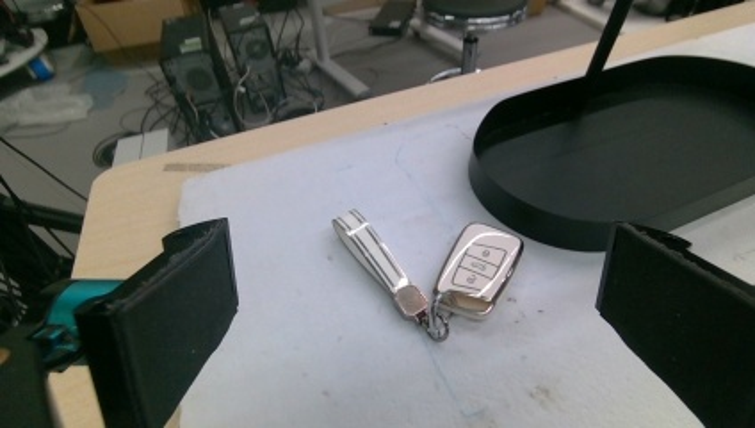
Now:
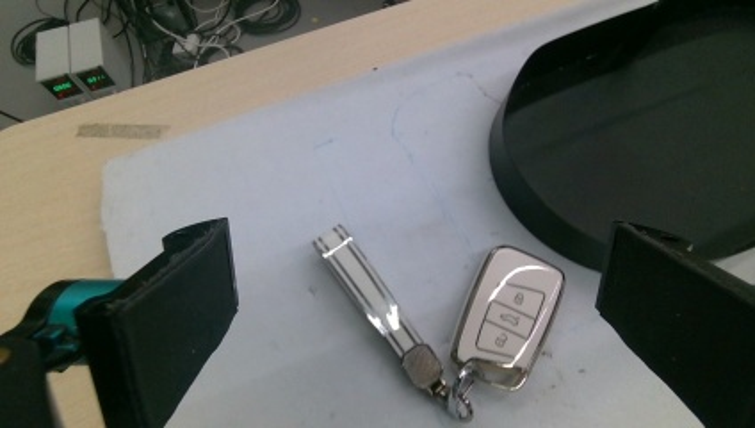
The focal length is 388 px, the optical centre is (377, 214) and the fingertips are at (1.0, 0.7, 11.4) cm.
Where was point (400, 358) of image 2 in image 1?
[394, 294]
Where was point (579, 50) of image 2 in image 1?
[535, 109]
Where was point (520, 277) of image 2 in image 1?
[486, 239]
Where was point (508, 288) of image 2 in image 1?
[477, 246]
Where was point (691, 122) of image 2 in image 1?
[628, 152]
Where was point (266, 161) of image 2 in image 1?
[300, 179]
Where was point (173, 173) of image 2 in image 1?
[232, 186]
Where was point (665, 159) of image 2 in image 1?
[607, 175]
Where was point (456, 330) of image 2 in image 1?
[437, 275]
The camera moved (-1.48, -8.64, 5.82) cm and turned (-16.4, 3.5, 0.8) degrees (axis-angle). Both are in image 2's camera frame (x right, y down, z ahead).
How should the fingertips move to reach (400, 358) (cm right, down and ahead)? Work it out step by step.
Match in image 1: (394, 294)
Lens distortion: small
Without the rotation = (394, 294) rotated by (16.4, -3.5, -0.8) degrees = (370, 182)
Parallax in y = 182 - 358 = -176 px
Pixels from centre = 182 - 214 = -32 px
Depth = (focal length * move down - pixels from centre * move ahead) / parallax = (388 * (-8.64) - (-32) * 5.82) / (-176) = (-3352.32 - (-186.24)) / (-176) = -3166.08 / (-176) = 18.0 cm
Right of the camera = (x - centre x) * depth / focal length = (400 - 377) * 18.0 / 388 = 1.1 cm
Down from the camera = (y - centre y) * depth / focal length = (358 - 214) * 18.0 / 388 = 6.7 cm
Offset = (right, down, depth) - fingertips = (1.1, 6.7, 18.0) - (1.0, 0.7, 11.4) = (0.1, 6.0, 6.6) cm
If I closed now, would that point be between the fingertips? no
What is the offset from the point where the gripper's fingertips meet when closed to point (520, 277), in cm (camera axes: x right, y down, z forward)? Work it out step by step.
Match in image 1: (486, 239)
Lens distortion: small
Without the rotation = (486, 239) rotated by (16.4, -3.5, -0.8) degrees = (462, 126)
Parallax in y = 126 - 277 = -151 px
Pixels from centre = 126 - 214 = -88 px
Depth = (focal length * move down - pixels from centre * move ahead) / parallax = (388 * (-8.64) - (-88) * 5.82) / (-151) = (-3352.32 - (-512.16)) / (-151) = -2840.16 / (-151) = 18.8 cm
Right of the camera = (x - centre x) * depth / focal length = (520 - 377) * 18.8 / 388 = 6.9 cm
Down from the camera = (y - centre y) * depth / focal length = (277 - 214) * 18.8 / 388 = 3.1 cm
Offset = (right, down, depth) - fingertips = (6.9, 3.1, 18.8) - (1.0, 0.7, 11.4) = (5.9, 2.4, 7.4) cm
If I closed now, would that point be between the fingertips? no
